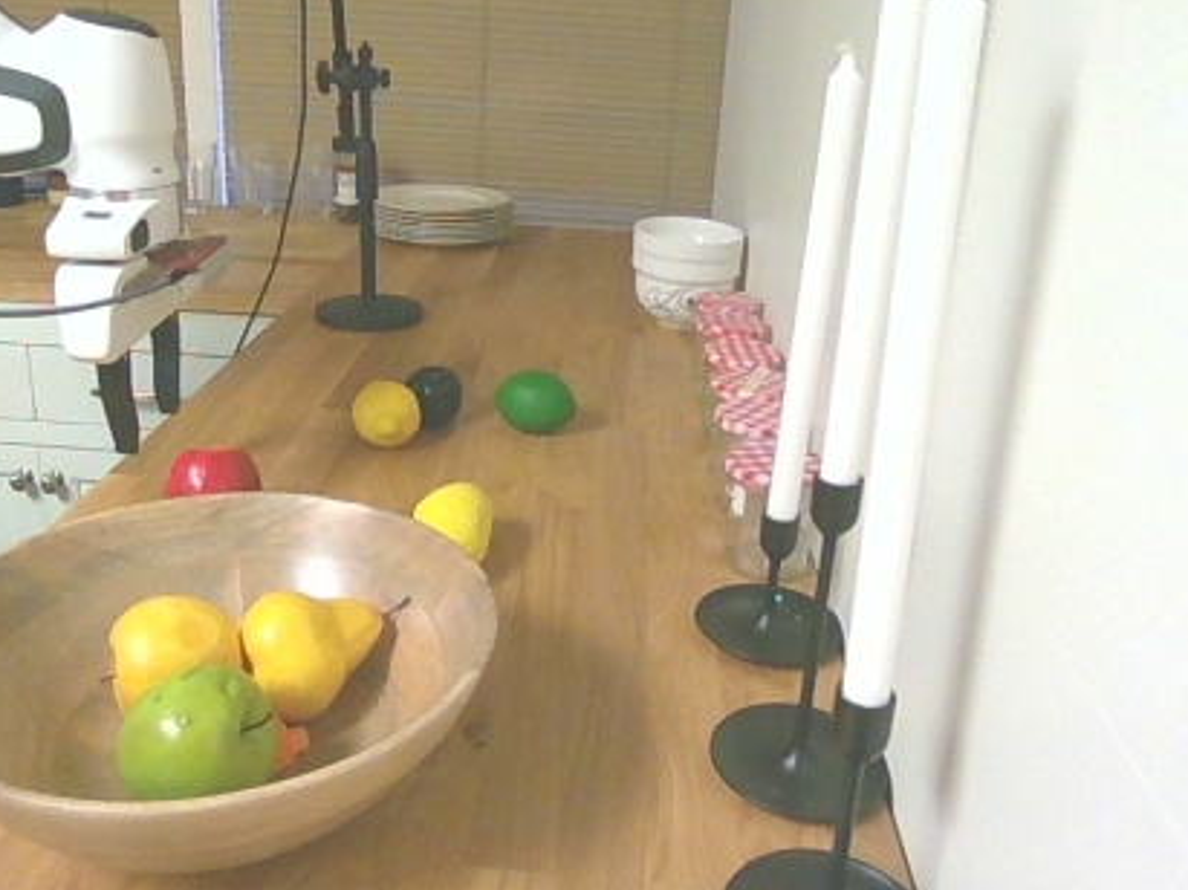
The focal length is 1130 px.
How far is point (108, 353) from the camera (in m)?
0.86
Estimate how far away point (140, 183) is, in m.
0.88
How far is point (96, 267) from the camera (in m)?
0.85
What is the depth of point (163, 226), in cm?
89.8
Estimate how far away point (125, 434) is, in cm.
93.5
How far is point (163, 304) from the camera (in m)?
0.96
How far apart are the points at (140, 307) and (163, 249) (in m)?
0.05
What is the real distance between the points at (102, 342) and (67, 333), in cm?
2.7
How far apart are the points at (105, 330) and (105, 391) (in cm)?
8.3
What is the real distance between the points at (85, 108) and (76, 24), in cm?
6.1
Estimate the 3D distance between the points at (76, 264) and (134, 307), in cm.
6.4
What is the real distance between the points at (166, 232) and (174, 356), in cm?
15.0
